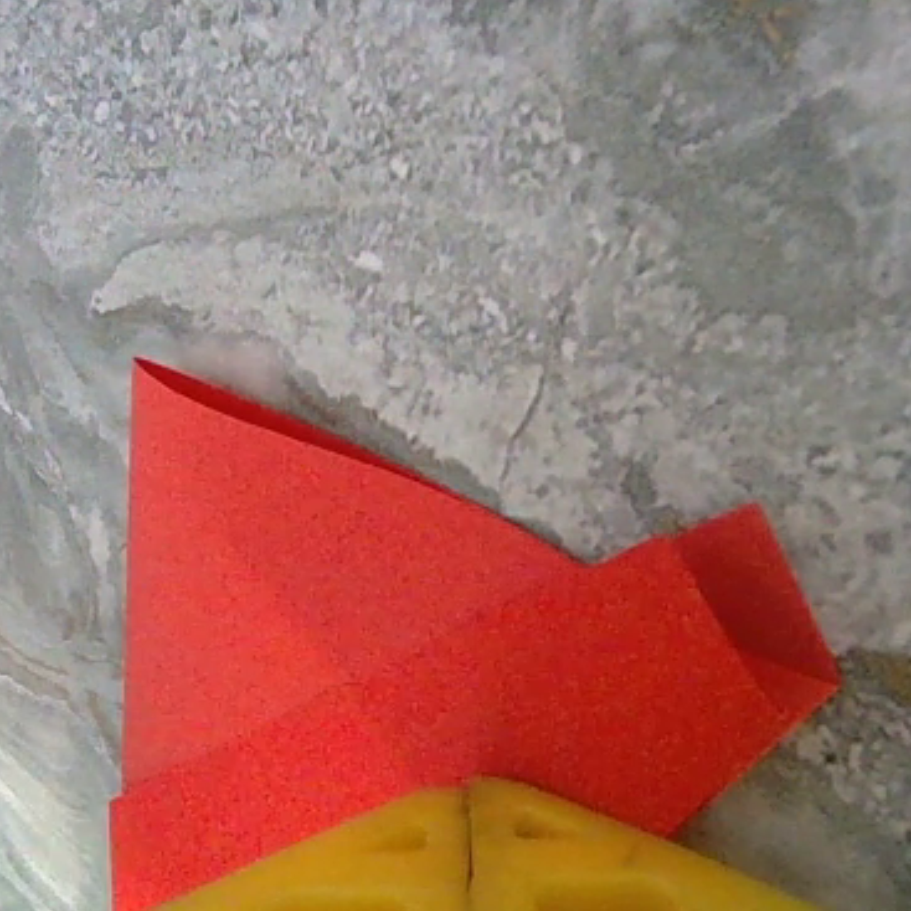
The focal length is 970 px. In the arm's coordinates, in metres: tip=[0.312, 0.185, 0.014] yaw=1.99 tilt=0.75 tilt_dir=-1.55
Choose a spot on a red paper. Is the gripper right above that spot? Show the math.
Red paper: at (356, 639)
Going straight down, the gripper lands at: (489, 822)
Offset right in the picture ≈ -0.015 m
Offset up in the picture ≈ 0.016 m
Picture right, in the arm's axes = (cos(yaw), sin(yaw)) = (cos(1.99), sin(1.99)) = (-0.407, 0.913)
Picture up, in the arm's axes = (-sin(yaw), cos(yaw)) = (-0.913, -0.407)
Move = offset right * picture right + offset up * picture up = -0.015 * (-0.407, 0.913) + 0.016 * (-0.913, -0.407) = (-0.009, -0.020) m
Goal = tip + move = (0.312, 0.185) + (-0.009, -0.020) = (0.303, 0.165) m
Distance to move = sqrt((-0.009)^2 + (-0.020)^2) = 0.022 m
Lined up (within 0.02 m)? 0.022 >= 0.02, so no
